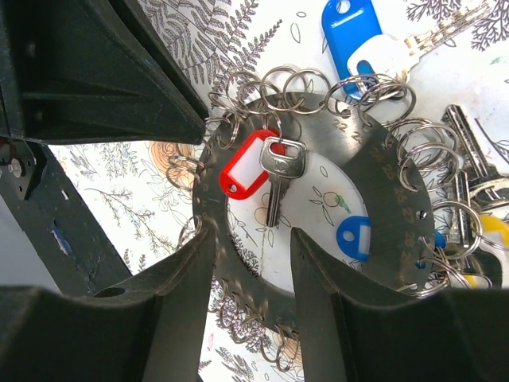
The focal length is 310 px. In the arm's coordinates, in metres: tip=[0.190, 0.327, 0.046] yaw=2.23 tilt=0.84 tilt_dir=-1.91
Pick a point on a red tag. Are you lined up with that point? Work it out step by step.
Red tag: pixel (242, 175)
Where the gripper would land if lowered vertically: (281, 219)
Gap right in the image ~ -0.022 m
Gap up in the image ~ 0.024 m
Image right, in the arm's axes = (cos(yaw), sin(yaw)) = (cos(2.23), sin(2.23)) = (-0.612, 0.790)
Image up, in the arm's axes = (-sin(yaw), cos(yaw)) = (-0.790, -0.612)
Move = gap right * image right + gap up * image up = -0.022 * (-0.612, 0.790) + 0.024 * (-0.790, -0.612) = (-0.005, -0.032) m
Target = tip + move = (0.190, 0.327) + (-0.005, -0.032) = (0.185, 0.295) m
Distance to move = sqrt((-0.005)**2 + (-0.032)**2) = 0.032 m
Lined up (within 0.02 m)? 0.032 >= 0.02, so no
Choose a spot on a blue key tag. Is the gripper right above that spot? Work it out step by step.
Blue key tag: pixel (348, 232)
Where the gripper would land if lowered vertically: (281, 219)
Gap right in the image ~ 0.037 m
Gap up in the image ~ -0.002 m
Image right, in the arm's axes = (cos(yaw), sin(yaw)) = (cos(2.23), sin(2.23)) = (-0.612, 0.790)
Image up, in the arm's axes = (-sin(yaw), cos(yaw)) = (-0.790, -0.612)
Move = gap right * image right + gap up * image up = 0.037 * (-0.612, 0.790) + (-0.002) * (-0.790, -0.612) = (-0.021, 0.030) m
Target = tip + move = (0.190, 0.327) + (-0.021, 0.030) = (0.169, 0.357) m
Distance to move = sqrt((-0.021)**2 + 0.030**2) = 0.037 m
Lined up (within 0.02 m)? 0.037 >= 0.02, so no
